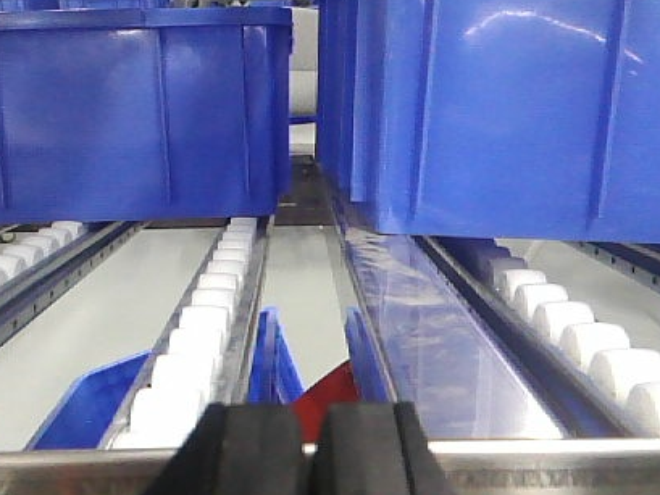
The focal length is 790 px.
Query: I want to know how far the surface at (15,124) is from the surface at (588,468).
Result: Approx. 56.7cm
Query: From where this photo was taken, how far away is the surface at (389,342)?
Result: Approx. 30.9cm
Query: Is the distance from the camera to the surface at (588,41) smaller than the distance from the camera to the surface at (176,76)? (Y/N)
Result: Y
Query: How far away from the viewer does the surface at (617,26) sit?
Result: Approx. 43.1cm
